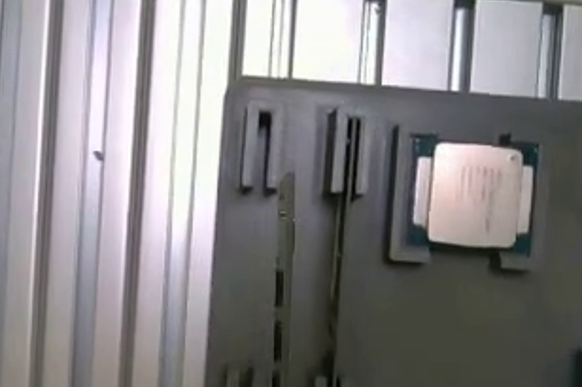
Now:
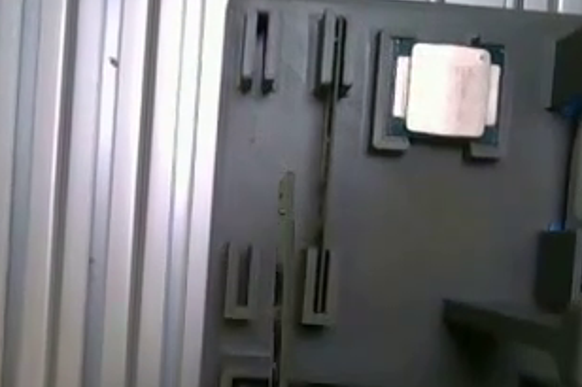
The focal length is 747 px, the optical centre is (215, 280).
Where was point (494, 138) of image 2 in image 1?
[526, 248]
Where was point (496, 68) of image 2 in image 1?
[528, 170]
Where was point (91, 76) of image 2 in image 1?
[73, 172]
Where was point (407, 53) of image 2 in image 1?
[428, 154]
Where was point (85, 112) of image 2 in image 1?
[67, 214]
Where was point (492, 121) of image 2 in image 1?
[524, 229]
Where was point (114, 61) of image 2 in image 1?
[98, 155]
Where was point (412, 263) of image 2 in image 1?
[433, 385]
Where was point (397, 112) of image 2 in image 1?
[417, 219]
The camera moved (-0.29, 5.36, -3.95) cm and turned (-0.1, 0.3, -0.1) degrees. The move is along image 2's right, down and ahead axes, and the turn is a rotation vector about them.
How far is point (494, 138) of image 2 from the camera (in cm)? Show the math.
Same point in image 1: (526, 248)
Lens distortion: small
With the camera's turn undone = (526, 248) rotated by (0.1, -0.3, 0.1) degrees = (522, 247)
Parallax in y = 247 - 138 = 109 px
Pixels from centre = 247 - 280 = -33 px
Depth = (focal length × move down - pixels from centre × move ahead) / parallax = (747 × 5.36 - (-33) × (-3.95)) / 109 = (4003.92 - 130.35) / 109 = 3873.57 / 109 = 35.5 cm
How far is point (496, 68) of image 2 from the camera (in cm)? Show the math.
Same point in image 1: (528, 170)
Lens distortion: small
With the camera's turn undone = (528, 170) rotated by (0.1, -0.3, 0.1) degrees = (524, 169)
Parallax in y = 169 - 68 = 101 px
Pixels from centre = 169 - 280 = -111 px
Depth = (focal length × move down - pixels from centre × move ahead) / parallax = (747 × 5.36 - (-111) × (-3.95)) / 101 = (4003.92 - 438.45) / 101 = 3565.47 / 101 = 35.3 cm
